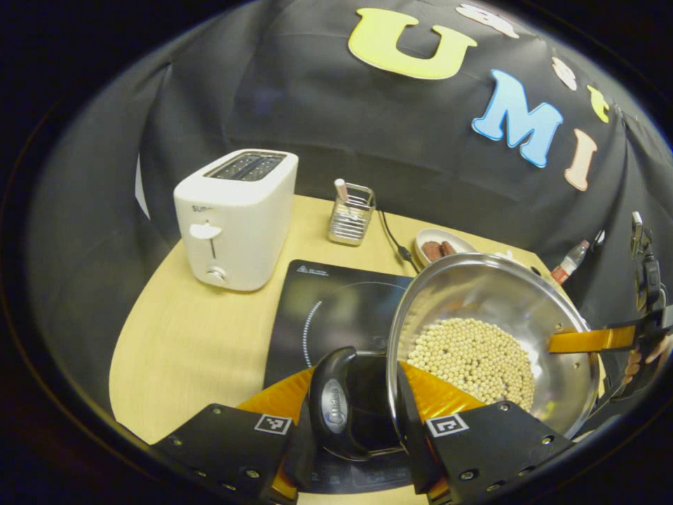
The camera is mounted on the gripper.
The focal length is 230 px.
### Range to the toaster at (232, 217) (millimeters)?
227 mm

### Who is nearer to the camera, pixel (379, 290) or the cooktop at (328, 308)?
the cooktop at (328, 308)

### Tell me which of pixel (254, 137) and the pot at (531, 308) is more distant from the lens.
pixel (254, 137)

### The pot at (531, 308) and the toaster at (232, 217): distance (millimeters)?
391 mm

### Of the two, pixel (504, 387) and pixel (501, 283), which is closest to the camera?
pixel (504, 387)

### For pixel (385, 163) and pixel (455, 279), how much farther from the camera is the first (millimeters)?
356 mm

